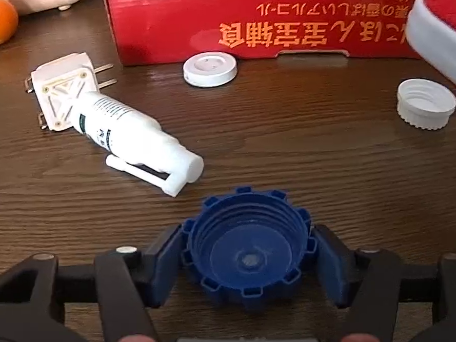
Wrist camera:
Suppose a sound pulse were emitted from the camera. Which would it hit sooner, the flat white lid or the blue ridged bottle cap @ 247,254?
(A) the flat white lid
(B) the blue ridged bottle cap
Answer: B
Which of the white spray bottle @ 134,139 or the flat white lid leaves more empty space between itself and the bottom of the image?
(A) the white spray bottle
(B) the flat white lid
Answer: B
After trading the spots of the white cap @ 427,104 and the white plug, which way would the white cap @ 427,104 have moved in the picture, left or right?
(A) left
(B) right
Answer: A
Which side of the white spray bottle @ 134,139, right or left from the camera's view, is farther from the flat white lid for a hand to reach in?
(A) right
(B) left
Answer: B
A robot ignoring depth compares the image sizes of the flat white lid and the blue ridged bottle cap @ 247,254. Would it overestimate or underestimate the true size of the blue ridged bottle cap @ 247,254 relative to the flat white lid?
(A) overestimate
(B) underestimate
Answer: A
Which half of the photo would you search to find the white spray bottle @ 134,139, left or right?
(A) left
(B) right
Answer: A
